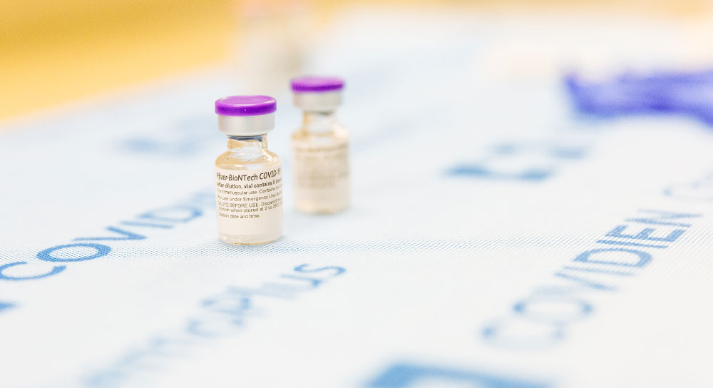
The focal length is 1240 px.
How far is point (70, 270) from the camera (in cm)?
29.7
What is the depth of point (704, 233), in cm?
30.9
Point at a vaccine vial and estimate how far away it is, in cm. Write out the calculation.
Location: (247, 172)
Edges: (244, 95), (250, 244)
Apparent span = √((250 - 244)² + (244 - 95)²) = 149 px
Physical span ≈ 3.6 cm
Distance = focal length · physical span / apparent span = 1240 · 3.6 / 149 = 30.0 cm
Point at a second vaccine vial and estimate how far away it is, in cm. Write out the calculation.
Location: (320, 147)
Edges: (317, 77), (323, 212)
Apparent span = √((323 - 317)² + (212 - 77)²) = 135 px
Physical span ≈ 3.6 cm
Distance = focal length · physical span / apparent span = 1240 · 3.6 / 135 = 33.1 cm
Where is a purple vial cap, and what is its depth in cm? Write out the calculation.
Location: (245, 105)
Edges: (215, 106), (277, 104)
Apparent span = √((277 - 215)² + (106 - 104)²) = 62 px
Physical span ≈ 1.5 cm
Distance = focal length · physical span / apparent span = 1240 · 1.5 / 62 = 30.0 cm
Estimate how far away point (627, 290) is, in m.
0.277
